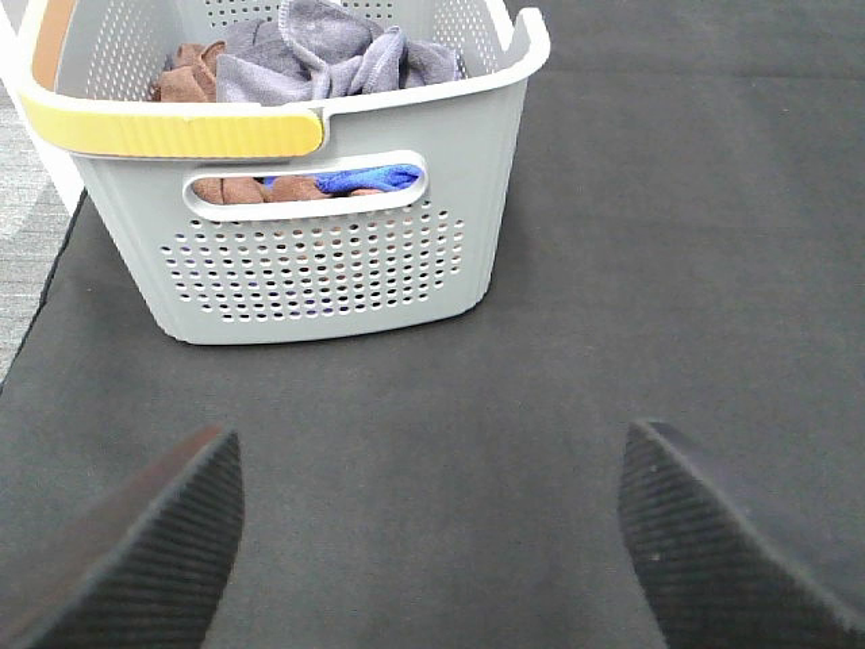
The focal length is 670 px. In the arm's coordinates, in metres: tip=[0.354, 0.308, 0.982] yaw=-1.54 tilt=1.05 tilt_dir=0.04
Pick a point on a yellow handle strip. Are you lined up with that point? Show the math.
Yellow handle strip: at (177, 131)
Going straight down, the gripper lands: below the image
Offset right in the image ≈ -0.111 m
Offset up in the image ≈ 0.191 m
Image right, in the arm's axes = (cos(yaw), sin(yaw)) = (cos(-1.54), sin(-1.54)) = (0.031, -1.000)
Image up, in the arm's axes = (-sin(yaw), cos(yaw)) = (1.000, 0.031)
Move = offset right · image right + offset up · image up = -0.111 · (0.031, -1.000) + 0.191 · (1.000, 0.031) = (0.188, 0.117) m
New position = tip + move = (0.354, 0.308) + (0.188, 0.117) = (0.542, 0.425) m
Length of the move = √(0.188² + 0.117²) = 0.221 m
Lined up (within 0.02 m)? 0.221 ≥ 0.02, so no
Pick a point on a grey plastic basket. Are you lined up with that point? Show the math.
Grey plastic basket: at (339, 271)
Going straight down, the gripper lands: below the image
Offset right in the image ≈ -0.052 m
Offset up in the image ≈ 0.206 m
Image right, in the arm's axes = (cos(yaw), sin(yaw)) = (cos(-1.54), sin(-1.54)) = (0.031, -1.000)
Image up, in the arm's axes = (-sin(yaw), cos(yaw)) = (1.000, 0.031)
Move = offset right · image right + offset up · image up = -0.052 · (0.031, -1.000) + 0.206 · (1.000, 0.031) = (0.204, 0.058) m
New position = tip + move = (0.354, 0.308) + (0.204, 0.058) = (0.558, 0.366) m
Length of the move = √(0.204² + 0.058²) = 0.212 m
Lined up (within 0.02 m)? 0.212 ≥ 0.02, so no
